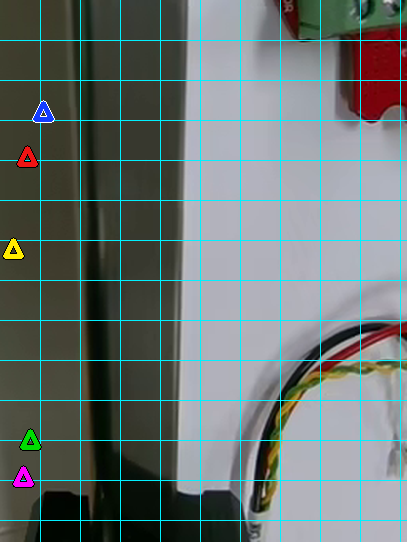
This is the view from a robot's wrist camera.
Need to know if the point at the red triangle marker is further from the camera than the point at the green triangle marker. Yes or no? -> no
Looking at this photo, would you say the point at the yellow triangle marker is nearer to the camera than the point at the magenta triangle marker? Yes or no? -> yes
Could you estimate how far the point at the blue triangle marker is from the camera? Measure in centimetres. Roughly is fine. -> 10
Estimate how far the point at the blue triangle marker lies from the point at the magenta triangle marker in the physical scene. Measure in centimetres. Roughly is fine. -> 7
